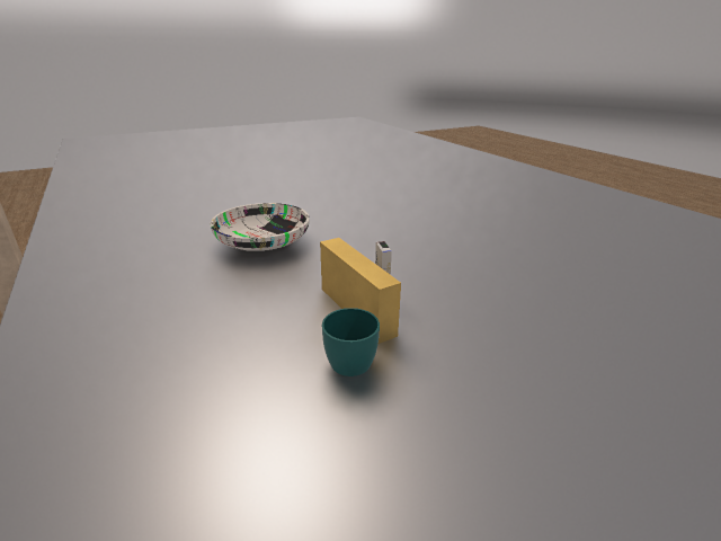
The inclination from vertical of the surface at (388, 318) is 0°.
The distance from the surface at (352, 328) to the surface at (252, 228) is 30.4 centimetres.
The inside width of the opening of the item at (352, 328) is 4.5 centimetres.
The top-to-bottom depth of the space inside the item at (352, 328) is 3.6 centimetres.
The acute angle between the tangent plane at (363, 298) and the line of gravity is 0°.
